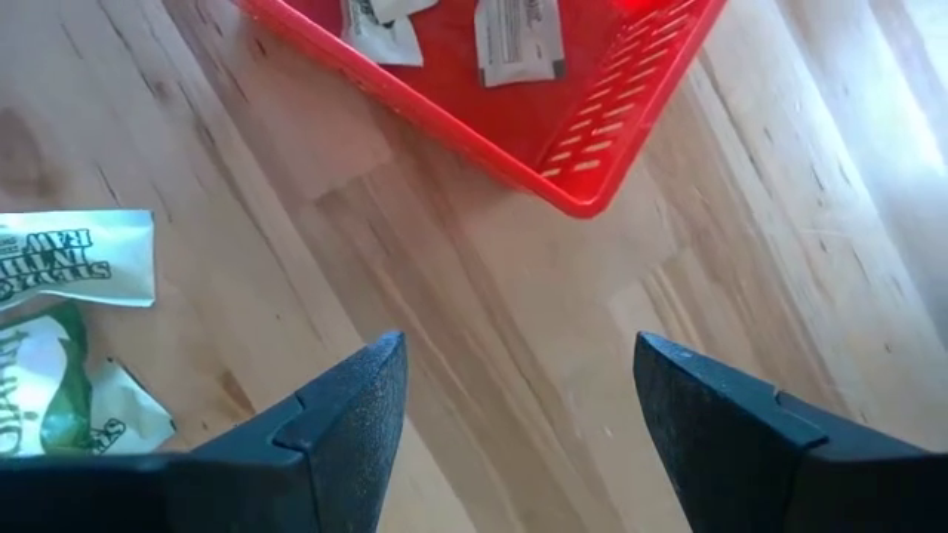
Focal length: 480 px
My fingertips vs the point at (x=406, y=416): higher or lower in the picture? The fingertips are higher in the picture.
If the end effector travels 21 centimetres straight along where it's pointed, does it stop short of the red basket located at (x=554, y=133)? No.
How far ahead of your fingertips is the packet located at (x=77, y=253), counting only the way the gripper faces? Close to 4.8 centimetres.
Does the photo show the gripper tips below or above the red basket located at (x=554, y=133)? The gripper tips appear below the red basket located at (x=554, y=133) in the photo.
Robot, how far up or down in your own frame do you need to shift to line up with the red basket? Should be 3.9 centimetres up.
